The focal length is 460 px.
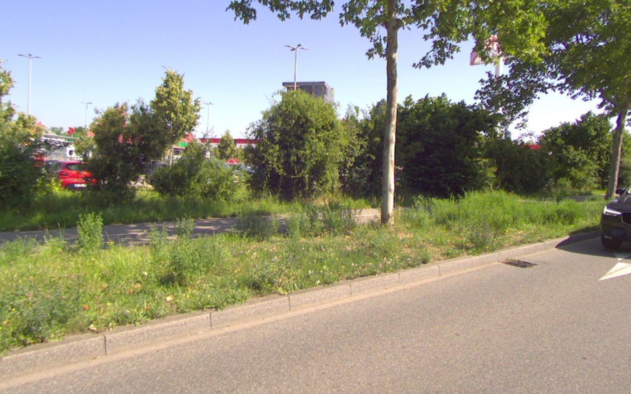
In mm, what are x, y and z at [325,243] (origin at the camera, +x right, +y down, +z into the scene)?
(149, 753, 7890)

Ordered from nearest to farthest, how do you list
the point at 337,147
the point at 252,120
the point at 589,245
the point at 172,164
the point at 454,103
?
the point at 589,245, the point at 172,164, the point at 337,147, the point at 252,120, the point at 454,103

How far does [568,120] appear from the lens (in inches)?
1651

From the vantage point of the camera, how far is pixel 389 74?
9.39m

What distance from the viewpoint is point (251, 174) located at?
1785 cm

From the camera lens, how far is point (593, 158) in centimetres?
3887

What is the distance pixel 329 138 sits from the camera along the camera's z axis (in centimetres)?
1623

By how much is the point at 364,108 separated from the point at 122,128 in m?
11.1

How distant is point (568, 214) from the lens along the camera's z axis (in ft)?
41.7

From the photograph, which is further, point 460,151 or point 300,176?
point 460,151

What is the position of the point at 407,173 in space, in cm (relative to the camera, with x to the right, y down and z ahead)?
(474, -118, 2440)

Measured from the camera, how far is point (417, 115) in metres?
23.8

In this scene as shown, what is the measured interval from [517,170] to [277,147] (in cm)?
1904

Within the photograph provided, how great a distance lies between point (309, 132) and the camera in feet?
52.9

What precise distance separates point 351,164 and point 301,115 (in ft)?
11.9

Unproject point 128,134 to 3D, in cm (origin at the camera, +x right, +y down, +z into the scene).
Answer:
(-525, -168, 1258)

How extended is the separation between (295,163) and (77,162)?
7067 millimetres

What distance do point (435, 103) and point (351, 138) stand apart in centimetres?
752

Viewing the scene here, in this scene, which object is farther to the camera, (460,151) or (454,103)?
(454,103)

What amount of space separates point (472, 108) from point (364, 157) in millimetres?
9224

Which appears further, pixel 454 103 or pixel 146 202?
pixel 454 103

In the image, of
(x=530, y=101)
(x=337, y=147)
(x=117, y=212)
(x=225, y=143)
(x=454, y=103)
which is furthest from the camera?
(x=225, y=143)

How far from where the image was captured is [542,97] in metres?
21.1
